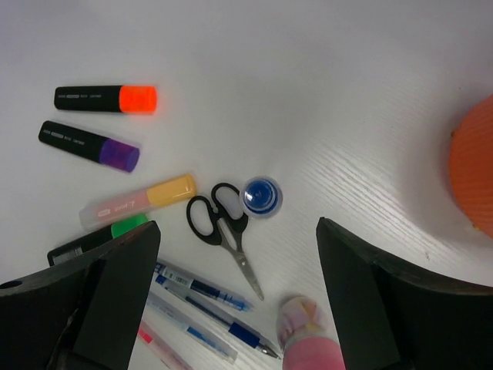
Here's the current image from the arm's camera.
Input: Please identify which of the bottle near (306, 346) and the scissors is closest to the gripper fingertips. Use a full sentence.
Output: The fingertips lie closer to one of the bottle near (306, 346) and the scissors: the bottle.
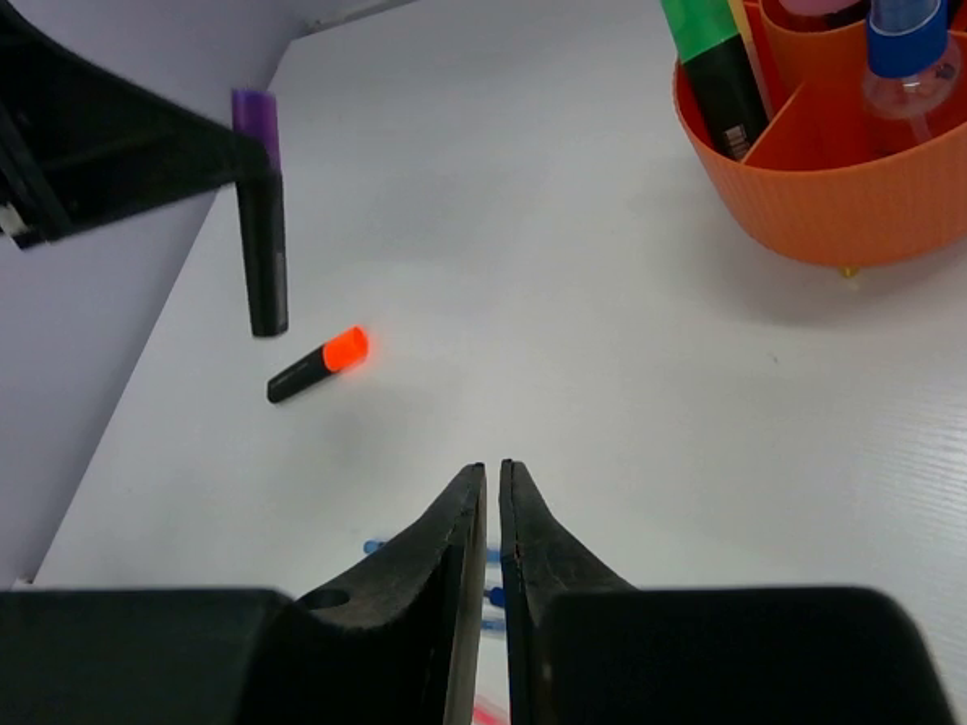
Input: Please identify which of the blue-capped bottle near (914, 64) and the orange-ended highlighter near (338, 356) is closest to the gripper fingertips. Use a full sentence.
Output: The fingertips lie closer to one of the blue-capped bottle near (914, 64) and the orange-ended highlighter near (338, 356): the blue-capped bottle.
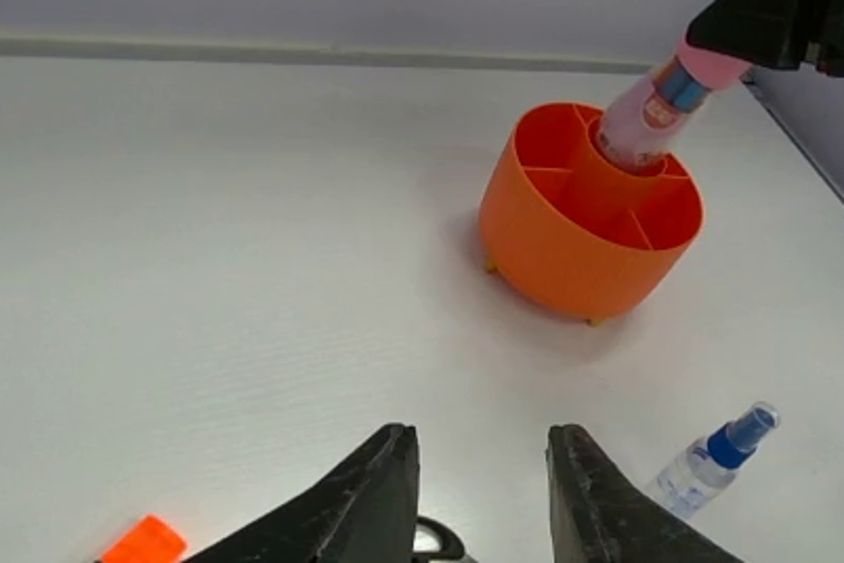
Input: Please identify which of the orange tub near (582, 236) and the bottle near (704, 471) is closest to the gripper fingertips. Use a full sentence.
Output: The fingertips lie closer to one of the orange tub and the bottle near (704, 471): the bottle.
